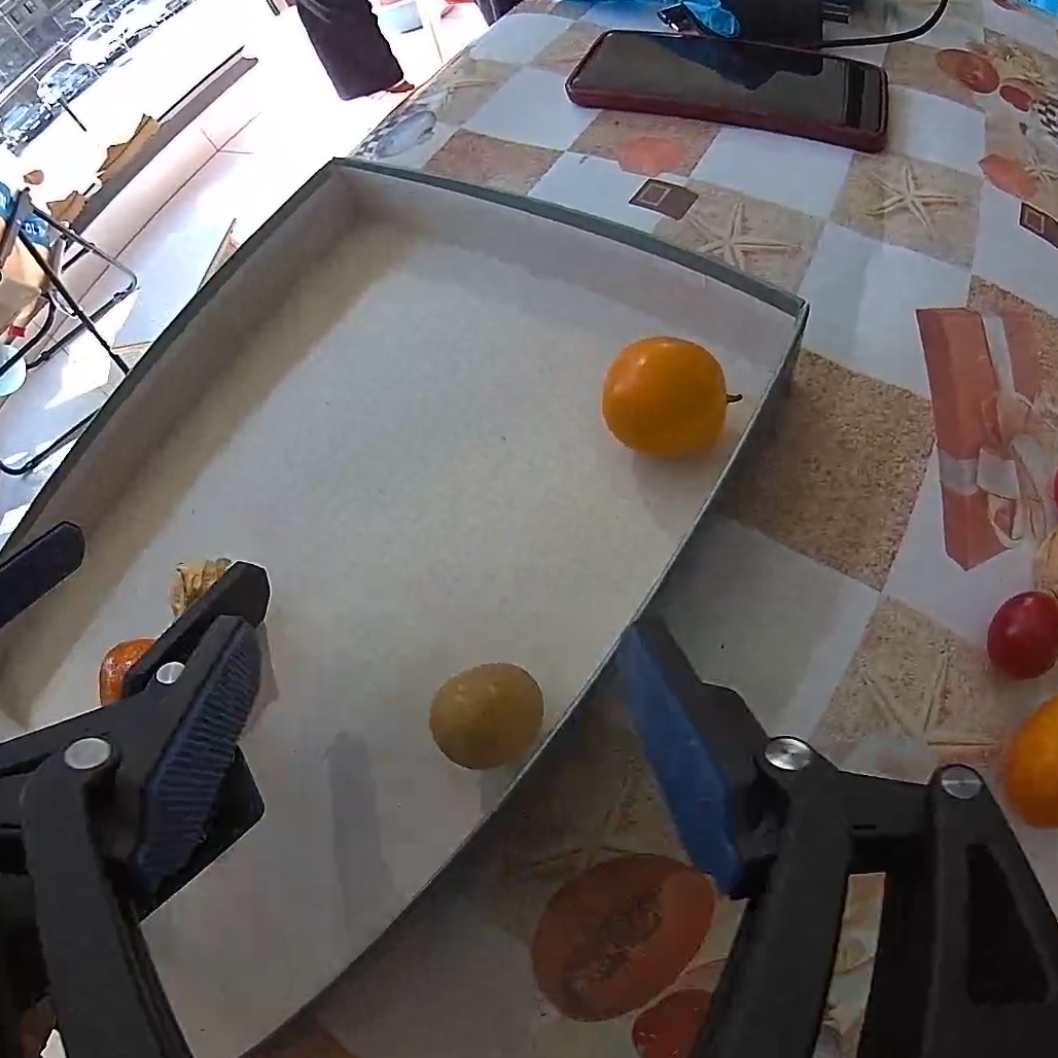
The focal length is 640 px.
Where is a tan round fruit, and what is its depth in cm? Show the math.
Location: (487, 715)
Edge pixels: (429, 725), (544, 709)
Span in pixels = √((544 - 429)² + (725 - 709)²) = 116 px
Physical span ≈ 2.8 cm
Distance from the camera = focal length · physical span / span in pixels = 640 · 2.8 / 116 = 15.4 cm
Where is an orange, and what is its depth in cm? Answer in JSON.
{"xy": [664, 396], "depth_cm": 15.8}
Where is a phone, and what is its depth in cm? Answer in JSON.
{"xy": [729, 84], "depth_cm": 24.1}
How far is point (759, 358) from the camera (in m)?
0.176
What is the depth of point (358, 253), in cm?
26.7
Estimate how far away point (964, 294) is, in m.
0.163
